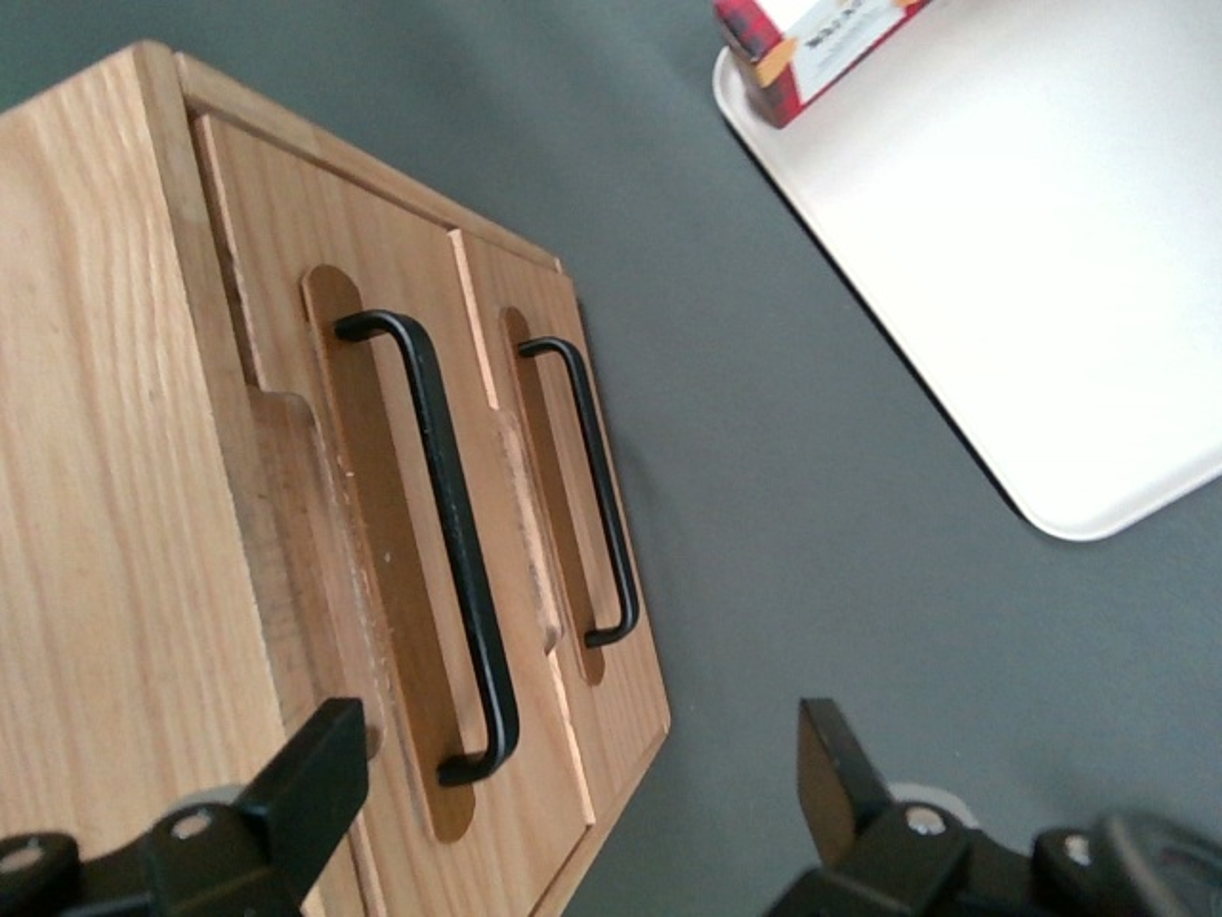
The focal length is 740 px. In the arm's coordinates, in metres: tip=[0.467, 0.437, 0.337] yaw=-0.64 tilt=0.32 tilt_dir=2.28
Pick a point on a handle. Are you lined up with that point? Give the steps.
Handle: at (464, 768)
Where the gripper would land: (771, 505)
Error right in the image ≈ -0.072 m
Error up in the image ≈ -0.059 m
Image right, in the arm's axes = (cos(yaw), sin(yaw)) = (cos(-0.64), sin(-0.64)) = (0.802, -0.597)
Image up, in the arm's axes = (-sin(yaw), cos(yaw)) = (0.597, 0.802)
Move = error right × image right + error up × image up = -0.072 × (0.802, -0.597) + (-0.059) × (0.597, 0.802) = (-0.093, -0.004) m
Target = tip + move = (0.467, 0.437) + (-0.093, -0.004) = (0.374, 0.433) m
Distance to move = √((-0.093)² + (-0.004)²) = 0.093 m
Lined up (within 0.02 m)? 0.093 ≥ 0.02, so no
